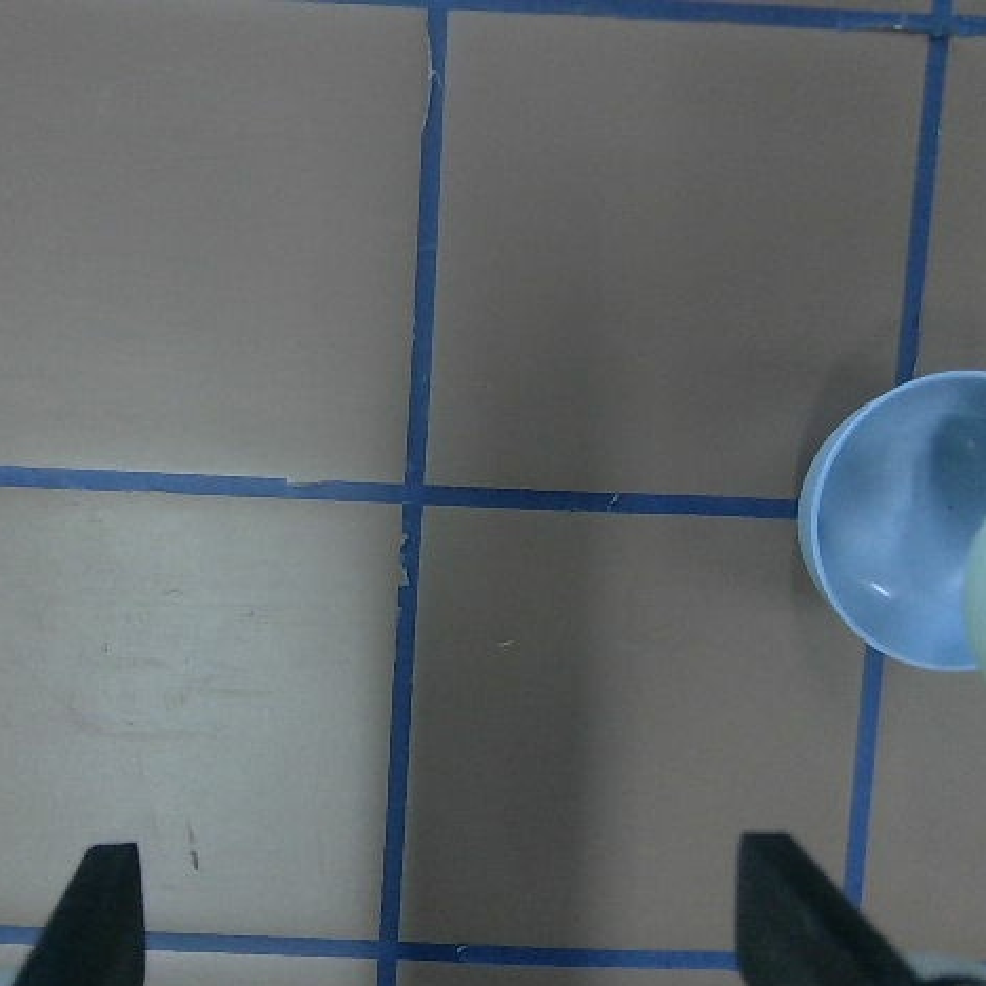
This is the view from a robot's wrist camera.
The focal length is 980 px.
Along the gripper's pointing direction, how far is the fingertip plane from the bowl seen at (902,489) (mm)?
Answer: 332 mm
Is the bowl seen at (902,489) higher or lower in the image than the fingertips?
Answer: higher
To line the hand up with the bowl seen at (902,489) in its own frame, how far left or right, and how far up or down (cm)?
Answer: 25.6 cm right and 3.0 cm up
